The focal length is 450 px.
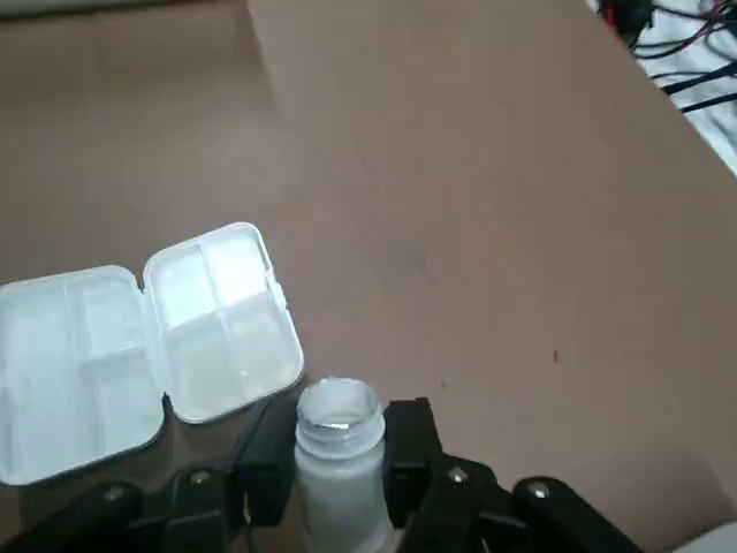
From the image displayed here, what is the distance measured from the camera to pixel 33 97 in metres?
0.337

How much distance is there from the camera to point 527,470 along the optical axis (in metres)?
0.254

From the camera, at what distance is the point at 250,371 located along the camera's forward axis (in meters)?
0.242

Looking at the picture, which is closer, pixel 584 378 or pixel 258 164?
pixel 584 378

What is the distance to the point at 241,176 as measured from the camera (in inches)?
12.76

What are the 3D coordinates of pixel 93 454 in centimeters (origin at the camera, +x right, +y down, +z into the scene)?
(-13.8, 8.6, 21.9)

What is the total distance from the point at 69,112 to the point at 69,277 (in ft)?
0.515

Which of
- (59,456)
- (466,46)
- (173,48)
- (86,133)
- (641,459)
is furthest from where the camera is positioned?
(466,46)

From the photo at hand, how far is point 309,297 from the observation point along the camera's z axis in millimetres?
288

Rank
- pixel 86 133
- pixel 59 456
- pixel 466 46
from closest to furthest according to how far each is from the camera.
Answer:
1. pixel 59 456
2. pixel 86 133
3. pixel 466 46

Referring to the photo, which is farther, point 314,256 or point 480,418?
point 314,256

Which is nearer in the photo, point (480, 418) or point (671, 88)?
point (480, 418)

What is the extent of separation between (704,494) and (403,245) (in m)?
0.234

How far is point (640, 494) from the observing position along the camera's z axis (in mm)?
254

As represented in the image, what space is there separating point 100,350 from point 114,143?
0.546 feet

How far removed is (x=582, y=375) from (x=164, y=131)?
34.3 centimetres

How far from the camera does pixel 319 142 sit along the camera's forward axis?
345mm

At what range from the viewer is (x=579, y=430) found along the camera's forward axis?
26.7 centimetres

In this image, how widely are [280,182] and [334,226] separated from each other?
5.4cm

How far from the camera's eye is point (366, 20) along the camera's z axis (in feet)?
1.363

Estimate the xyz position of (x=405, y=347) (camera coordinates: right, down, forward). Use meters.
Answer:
(0.021, 0.041, 0.279)

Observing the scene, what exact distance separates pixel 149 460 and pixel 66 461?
0.037 m

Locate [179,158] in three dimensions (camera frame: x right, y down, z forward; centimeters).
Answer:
(-14.2, -9.0, 32.6)
